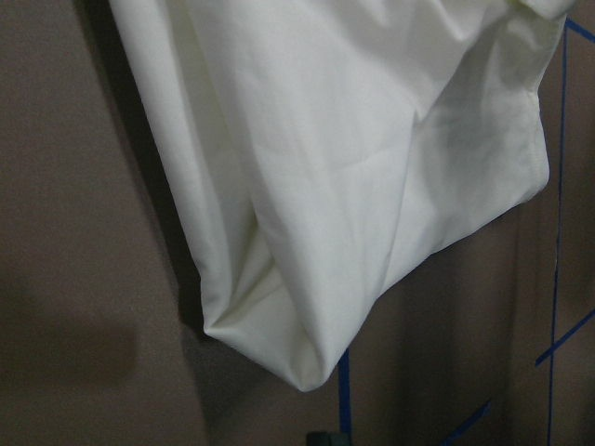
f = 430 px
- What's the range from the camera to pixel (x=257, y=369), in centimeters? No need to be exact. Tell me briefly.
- It's roughly 22 centimetres from the lens.
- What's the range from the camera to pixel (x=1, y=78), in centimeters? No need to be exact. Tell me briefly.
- It's roughly 14 centimetres from the lens.
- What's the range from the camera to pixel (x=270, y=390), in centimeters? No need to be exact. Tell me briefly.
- It's roughly 23 centimetres from the lens.
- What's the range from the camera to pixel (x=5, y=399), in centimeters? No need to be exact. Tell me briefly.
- It's roughly 15 centimetres from the lens.
